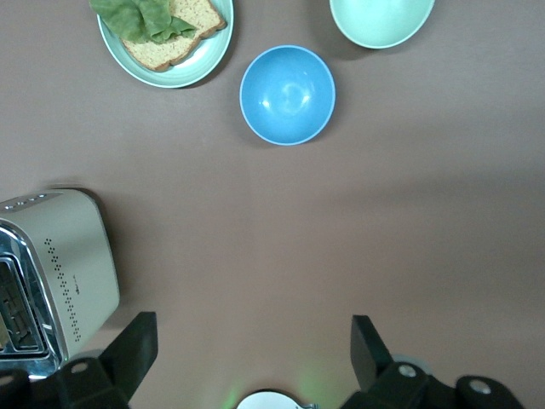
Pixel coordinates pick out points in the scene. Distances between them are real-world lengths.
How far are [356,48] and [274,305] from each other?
460 mm

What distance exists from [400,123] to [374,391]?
49.6 centimetres

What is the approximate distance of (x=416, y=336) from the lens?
62.9 cm

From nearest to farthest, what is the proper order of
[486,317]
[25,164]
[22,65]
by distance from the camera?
[22,65]
[25,164]
[486,317]

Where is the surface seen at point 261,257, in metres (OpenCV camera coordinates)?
(-0.026, 0.089, 0.597)

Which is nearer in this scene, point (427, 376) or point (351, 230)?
point (427, 376)

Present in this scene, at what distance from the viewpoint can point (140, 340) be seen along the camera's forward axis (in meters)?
0.134

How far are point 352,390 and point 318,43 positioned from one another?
25.79 inches

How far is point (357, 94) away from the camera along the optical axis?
0.511 metres

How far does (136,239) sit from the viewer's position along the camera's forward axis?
23.59 inches

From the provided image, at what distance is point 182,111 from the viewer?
0.530 meters

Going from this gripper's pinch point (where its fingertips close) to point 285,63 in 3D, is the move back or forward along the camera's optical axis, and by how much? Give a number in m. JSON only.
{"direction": "forward", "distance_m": 0.312}

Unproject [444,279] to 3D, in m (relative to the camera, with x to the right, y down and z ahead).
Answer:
(0.306, 0.129, 0.592)

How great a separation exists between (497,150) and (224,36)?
0.462 meters

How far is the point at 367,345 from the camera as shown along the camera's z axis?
0.401ft

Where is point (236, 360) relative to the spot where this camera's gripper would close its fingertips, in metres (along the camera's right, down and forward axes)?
(-0.068, 0.245, 0.501)

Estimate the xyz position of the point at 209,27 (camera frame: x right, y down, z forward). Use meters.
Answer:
(-0.095, -0.259, 0.470)

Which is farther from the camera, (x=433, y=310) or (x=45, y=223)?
(x=433, y=310)

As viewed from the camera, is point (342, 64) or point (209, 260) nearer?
point (342, 64)

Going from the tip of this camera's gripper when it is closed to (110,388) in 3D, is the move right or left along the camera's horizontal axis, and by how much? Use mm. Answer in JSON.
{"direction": "left", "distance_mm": 34}

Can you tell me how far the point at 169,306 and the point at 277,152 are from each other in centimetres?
36.2

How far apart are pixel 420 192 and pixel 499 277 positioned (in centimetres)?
22.2

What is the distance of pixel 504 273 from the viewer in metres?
0.583

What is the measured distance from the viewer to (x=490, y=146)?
52.2cm

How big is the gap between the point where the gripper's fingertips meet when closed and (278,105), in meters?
0.410

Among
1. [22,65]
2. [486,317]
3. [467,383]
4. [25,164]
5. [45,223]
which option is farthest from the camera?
[486,317]

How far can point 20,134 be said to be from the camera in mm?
552
